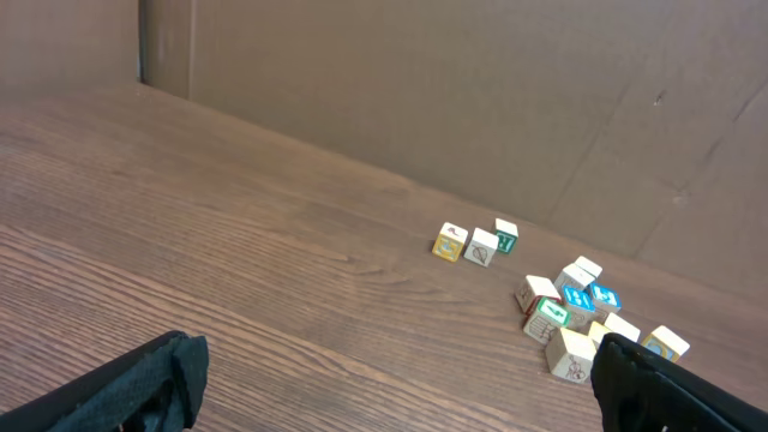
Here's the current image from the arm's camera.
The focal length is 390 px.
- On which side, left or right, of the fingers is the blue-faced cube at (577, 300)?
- I'm going with right.
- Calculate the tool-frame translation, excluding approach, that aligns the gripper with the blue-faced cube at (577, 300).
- Go 20.1 centimetres right and 18.3 centimetres down.
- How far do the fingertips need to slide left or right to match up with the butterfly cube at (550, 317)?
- Something like 15.7 centimetres right.
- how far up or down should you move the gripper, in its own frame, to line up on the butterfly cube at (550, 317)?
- Move the gripper 17.5 centimetres down.
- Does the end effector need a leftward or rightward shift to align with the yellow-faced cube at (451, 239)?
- Confirmed: right.
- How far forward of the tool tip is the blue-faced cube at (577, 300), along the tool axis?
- About 25.4 centimetres along the axis.
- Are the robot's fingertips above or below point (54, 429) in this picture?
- In the picture, the robot's fingertips are above point (54, 429).
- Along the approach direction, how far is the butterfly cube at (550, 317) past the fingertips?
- 21.8 centimetres or so.
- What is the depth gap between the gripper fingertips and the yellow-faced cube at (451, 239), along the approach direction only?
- Still 31.9 centimetres.
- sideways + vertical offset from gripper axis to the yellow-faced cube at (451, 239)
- Go 7.6 centimetres right and 14.7 centimetres down.
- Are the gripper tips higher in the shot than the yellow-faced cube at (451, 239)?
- No.
